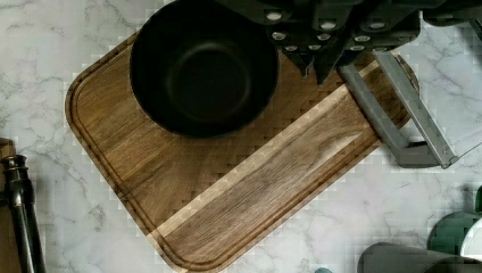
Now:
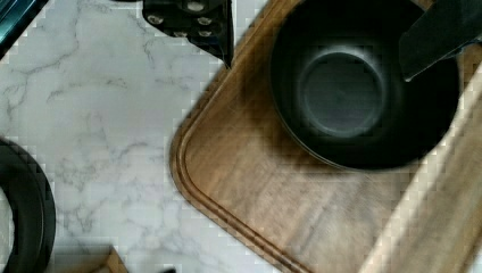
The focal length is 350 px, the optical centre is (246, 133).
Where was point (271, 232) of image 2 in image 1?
[120, 166]
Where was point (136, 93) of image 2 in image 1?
[67, 41]
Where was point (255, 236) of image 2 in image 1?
[107, 164]
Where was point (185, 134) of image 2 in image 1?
[86, 79]
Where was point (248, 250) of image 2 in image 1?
[104, 176]
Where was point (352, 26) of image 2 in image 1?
[229, 32]
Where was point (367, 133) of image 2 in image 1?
[216, 116]
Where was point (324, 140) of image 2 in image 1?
[182, 112]
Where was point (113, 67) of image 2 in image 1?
[58, 18]
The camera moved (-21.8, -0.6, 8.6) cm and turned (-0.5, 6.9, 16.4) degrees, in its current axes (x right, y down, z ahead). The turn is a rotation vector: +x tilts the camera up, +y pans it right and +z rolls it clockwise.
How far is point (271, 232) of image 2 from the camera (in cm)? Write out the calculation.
In image 1: (120, 166)
Lens distortion: small
Corrected for the turn = (120, 166) rotated by (0.5, -6.9, -16.4) degrees = (86, 207)
Parallax in x = 86 − 271 = -185 px
Pixels from centre = 86 − 246 = -160 px
Depth = (focal length × move right − pixels from centre × move ahead) ÷ parallax = (350 × (-21.8) − (-160) × 8.6) ÷ (-185) = (-7630 − (-1376)) ÷ (-185) = -6254 ÷ (-185) = 33.8 cm
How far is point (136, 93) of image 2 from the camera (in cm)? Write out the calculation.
In image 1: (67, 41)
Lens distortion: small
Corrected for the turn = (67, 41) rotated by (0.5, -6.9, -16.4) degrees = (-11, 95)
Parallax in x = -11 − 136 = -147 px
Pixels from centre = -11 − 246 = -257 px
Depth = (focal length × move right − pixels from centre × move ahead) ÷ parallax = (350 × (-21.8) − (-257) × 8.6) ÷ (-147) = (-7630 − (-2210.2)) ÷ (-147) = -5419.8 ÷ (-147) = 36.9 cm
